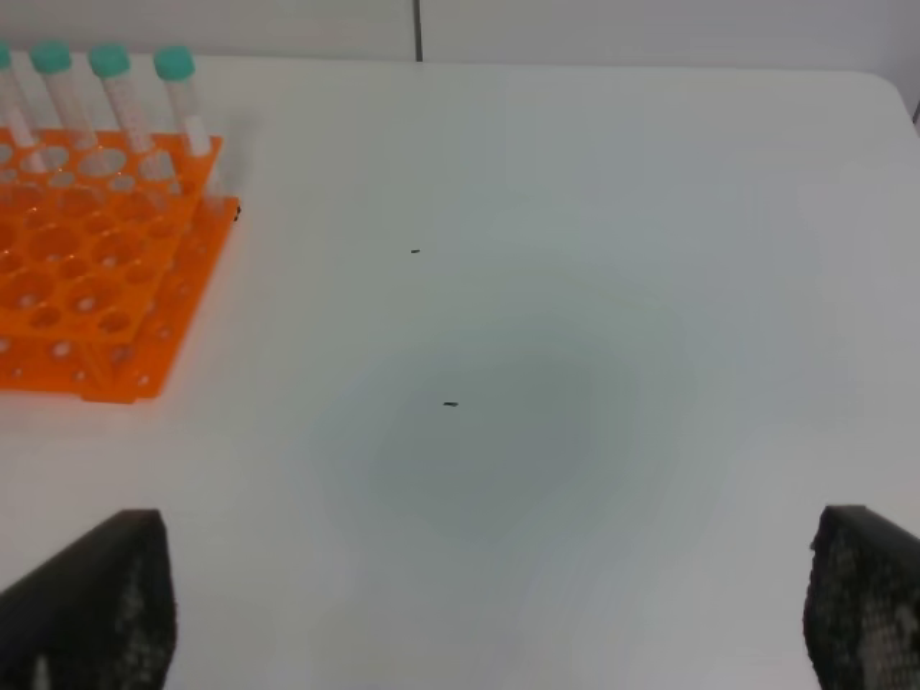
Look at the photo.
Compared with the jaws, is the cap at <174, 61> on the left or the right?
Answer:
Left, as far as I can tell.
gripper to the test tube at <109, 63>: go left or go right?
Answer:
Confirmed: left.
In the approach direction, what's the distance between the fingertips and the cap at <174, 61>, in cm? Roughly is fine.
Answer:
Approx. 40cm.
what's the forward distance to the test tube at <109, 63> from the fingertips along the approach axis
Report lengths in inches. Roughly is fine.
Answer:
Roughly 16in ahead of the tips.
